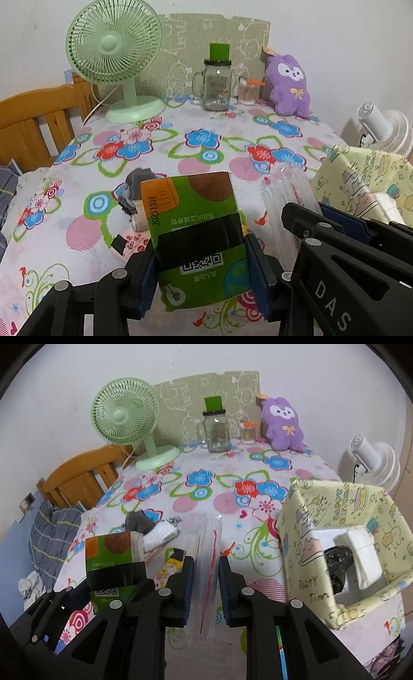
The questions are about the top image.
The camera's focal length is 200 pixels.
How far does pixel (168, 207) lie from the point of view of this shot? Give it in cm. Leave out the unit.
10.0
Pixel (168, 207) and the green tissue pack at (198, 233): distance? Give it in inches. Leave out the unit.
0.8
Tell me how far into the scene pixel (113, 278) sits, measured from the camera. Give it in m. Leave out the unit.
0.068
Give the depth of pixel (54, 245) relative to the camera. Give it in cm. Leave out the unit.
19.5
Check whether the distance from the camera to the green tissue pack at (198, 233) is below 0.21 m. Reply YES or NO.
YES
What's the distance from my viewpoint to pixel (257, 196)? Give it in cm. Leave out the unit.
28.3
